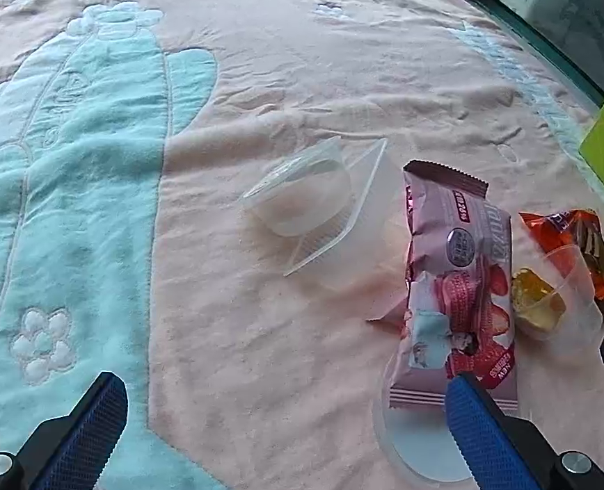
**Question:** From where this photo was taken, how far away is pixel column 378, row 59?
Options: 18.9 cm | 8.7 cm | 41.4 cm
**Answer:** 41.4 cm

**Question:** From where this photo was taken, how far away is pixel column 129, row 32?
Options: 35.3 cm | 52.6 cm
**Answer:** 35.3 cm

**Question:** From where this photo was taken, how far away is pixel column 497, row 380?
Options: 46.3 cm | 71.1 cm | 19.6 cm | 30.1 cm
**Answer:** 19.6 cm

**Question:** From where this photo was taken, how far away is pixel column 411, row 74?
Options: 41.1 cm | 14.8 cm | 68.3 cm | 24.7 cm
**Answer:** 41.1 cm

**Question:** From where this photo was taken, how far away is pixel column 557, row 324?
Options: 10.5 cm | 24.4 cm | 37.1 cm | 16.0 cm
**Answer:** 24.4 cm

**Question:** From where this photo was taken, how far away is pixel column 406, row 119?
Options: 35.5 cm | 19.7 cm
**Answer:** 35.5 cm

